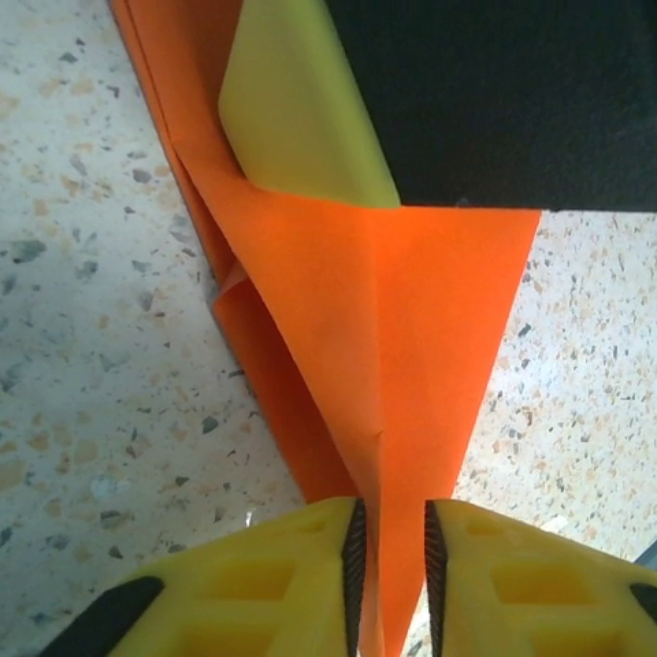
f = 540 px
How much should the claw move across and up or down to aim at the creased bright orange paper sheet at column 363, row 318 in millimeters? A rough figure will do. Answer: 7 mm left, 24 mm up
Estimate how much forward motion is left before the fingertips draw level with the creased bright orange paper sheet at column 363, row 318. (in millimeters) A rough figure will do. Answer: 32 mm
